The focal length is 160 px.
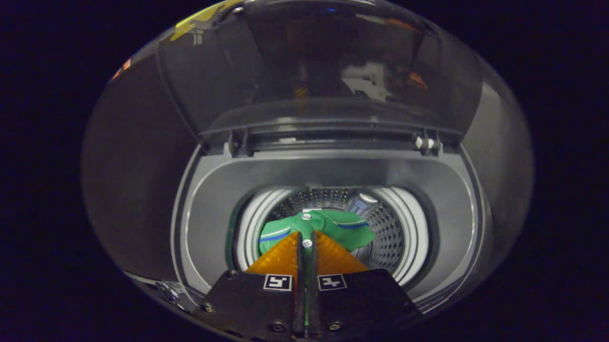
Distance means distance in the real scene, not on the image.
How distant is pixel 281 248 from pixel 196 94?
0.688 ft

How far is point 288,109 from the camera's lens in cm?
15.9

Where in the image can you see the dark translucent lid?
(314, 71)

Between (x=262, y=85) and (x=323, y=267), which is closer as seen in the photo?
(x=323, y=267)

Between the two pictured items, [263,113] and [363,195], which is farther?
[363,195]

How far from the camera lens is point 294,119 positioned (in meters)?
0.17

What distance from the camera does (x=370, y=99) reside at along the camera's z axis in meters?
0.14

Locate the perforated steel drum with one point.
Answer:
(385, 228)

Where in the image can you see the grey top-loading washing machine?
(328, 175)

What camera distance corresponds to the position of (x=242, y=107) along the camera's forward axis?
6.02 inches

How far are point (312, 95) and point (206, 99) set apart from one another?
125 millimetres

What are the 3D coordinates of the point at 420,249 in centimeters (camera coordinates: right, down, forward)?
(16.4, 12.1, 15.8)

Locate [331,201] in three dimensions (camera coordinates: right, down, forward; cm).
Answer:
(4.2, 4.9, 26.9)

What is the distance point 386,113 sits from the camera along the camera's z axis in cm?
15.3

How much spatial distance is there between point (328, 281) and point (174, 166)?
0.34 meters

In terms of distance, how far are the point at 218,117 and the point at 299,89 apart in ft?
0.36

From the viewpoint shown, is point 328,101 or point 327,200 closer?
point 328,101

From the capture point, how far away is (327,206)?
275 mm

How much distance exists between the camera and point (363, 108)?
15.1 centimetres

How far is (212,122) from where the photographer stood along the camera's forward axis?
167 millimetres
